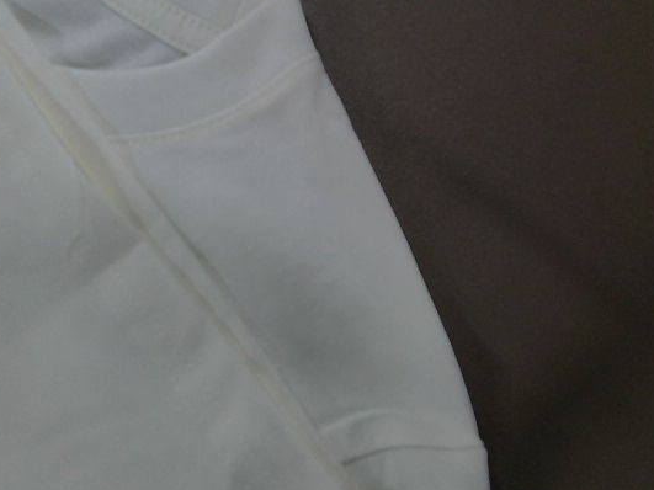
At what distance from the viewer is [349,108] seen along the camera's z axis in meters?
0.166

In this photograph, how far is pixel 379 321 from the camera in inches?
6.32

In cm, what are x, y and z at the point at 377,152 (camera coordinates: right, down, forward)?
(1.5, -2.7, 16.5)

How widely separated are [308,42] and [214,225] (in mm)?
61

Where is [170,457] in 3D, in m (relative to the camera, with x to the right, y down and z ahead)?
(-0.044, 0.060, 0.162)

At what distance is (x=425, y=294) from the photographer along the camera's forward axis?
160mm

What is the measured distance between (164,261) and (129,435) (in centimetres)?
5.0

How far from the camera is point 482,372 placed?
0.158 meters

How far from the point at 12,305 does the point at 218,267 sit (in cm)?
6.3

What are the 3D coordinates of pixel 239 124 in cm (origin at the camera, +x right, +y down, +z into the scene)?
(-2.6, -3.6, 16.8)

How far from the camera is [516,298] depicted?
0.522 ft

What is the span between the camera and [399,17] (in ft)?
0.549

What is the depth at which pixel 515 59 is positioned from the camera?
16.4 centimetres

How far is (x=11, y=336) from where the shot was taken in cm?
16.8

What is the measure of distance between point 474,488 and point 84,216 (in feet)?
0.439

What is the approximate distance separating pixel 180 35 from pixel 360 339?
10.6cm

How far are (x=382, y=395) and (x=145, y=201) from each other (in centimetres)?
8.9

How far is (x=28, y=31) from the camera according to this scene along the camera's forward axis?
0.175 metres
